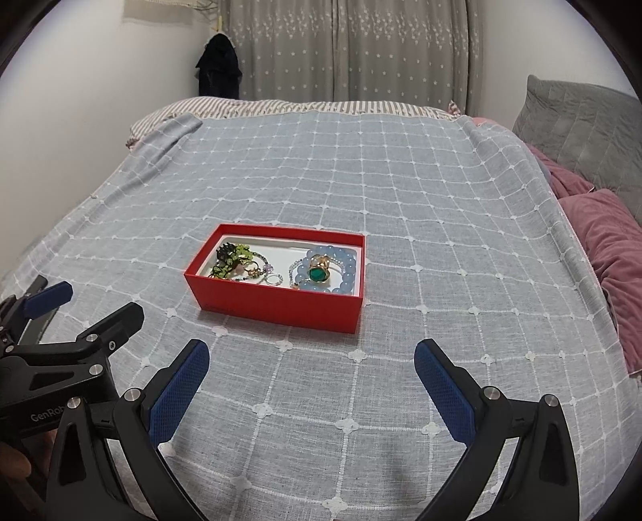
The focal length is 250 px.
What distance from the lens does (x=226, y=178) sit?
58.6 cm

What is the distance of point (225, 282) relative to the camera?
0.223 meters

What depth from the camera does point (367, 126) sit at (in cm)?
68.4

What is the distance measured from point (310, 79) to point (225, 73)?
875 millimetres

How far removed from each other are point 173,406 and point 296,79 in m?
2.585

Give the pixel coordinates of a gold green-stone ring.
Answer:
[318, 273]

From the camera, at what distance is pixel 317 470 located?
0.141m

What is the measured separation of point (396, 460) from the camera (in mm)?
141

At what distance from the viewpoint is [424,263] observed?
31.8 centimetres

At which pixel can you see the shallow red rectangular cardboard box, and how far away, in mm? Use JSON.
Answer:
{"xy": [280, 308], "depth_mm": 235}

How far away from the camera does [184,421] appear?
16.6 centimetres

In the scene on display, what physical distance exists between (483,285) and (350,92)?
7.248ft

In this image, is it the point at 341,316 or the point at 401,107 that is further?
the point at 401,107

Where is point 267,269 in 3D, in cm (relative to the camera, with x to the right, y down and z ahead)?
(-5.0, -0.1, 26.2)

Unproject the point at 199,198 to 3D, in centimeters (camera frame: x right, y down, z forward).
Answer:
(-25.6, -16.0, 49.4)

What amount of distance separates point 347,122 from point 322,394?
0.801 meters

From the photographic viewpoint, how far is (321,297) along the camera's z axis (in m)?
0.212

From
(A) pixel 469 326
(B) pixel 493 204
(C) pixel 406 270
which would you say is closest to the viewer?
(A) pixel 469 326

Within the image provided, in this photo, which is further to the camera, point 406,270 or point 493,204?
point 493,204
